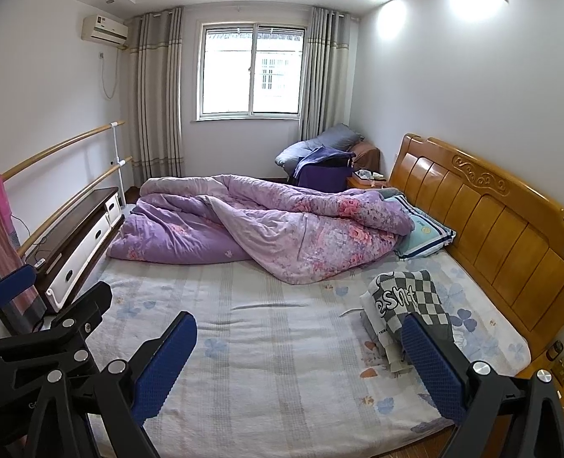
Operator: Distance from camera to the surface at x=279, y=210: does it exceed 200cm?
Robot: No.
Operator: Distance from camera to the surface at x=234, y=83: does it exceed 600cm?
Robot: No.
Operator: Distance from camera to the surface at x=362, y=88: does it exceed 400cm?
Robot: No.
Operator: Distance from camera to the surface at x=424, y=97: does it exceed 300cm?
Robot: No.
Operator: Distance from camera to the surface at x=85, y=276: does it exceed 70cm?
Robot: Yes.
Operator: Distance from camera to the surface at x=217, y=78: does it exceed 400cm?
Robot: No.
